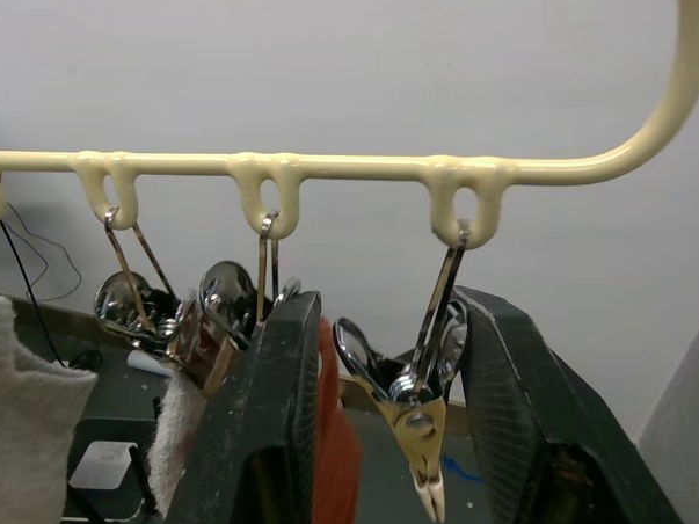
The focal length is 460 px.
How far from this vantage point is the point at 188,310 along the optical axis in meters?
0.135

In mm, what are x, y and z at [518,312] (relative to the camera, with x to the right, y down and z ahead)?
(31, 9, 83)

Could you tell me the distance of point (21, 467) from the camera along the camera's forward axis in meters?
0.177

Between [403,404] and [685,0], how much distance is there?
0.092 metres

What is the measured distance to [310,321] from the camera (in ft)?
0.277

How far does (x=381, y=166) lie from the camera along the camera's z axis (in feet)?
0.340

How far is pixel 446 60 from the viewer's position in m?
0.706

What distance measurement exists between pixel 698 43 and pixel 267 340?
92 mm

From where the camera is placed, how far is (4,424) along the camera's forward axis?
0.167 meters

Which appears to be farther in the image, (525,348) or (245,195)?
(245,195)

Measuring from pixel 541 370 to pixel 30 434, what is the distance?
0.200 meters

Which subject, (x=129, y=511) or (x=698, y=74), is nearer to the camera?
(x=698, y=74)

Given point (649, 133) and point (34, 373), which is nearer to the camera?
point (649, 133)

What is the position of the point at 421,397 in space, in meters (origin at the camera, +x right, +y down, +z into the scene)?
(0.015, 0.027, 0.092)

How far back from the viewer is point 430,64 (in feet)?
2.344

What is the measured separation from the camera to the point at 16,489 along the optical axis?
177mm

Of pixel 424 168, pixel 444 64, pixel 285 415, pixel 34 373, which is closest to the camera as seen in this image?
pixel 285 415

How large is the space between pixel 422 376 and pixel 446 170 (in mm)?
43

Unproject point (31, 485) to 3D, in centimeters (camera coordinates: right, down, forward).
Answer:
(-13.1, 9.2, 18.5)

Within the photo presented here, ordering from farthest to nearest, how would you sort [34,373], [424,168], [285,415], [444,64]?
[444,64] → [34,373] → [424,168] → [285,415]

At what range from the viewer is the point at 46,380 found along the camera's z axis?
0.624ft

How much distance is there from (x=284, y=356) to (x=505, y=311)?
0.041 meters
